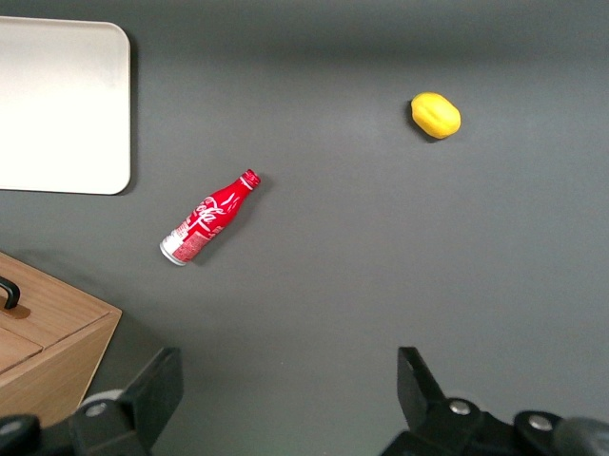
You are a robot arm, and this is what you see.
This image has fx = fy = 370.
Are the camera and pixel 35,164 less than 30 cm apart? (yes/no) No.
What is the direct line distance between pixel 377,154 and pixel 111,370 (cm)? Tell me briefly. Approximately 58.5 cm.
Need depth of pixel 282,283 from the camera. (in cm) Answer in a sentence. That's 61.7 cm.
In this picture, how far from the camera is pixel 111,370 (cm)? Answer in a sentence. That's 63.1 cm.
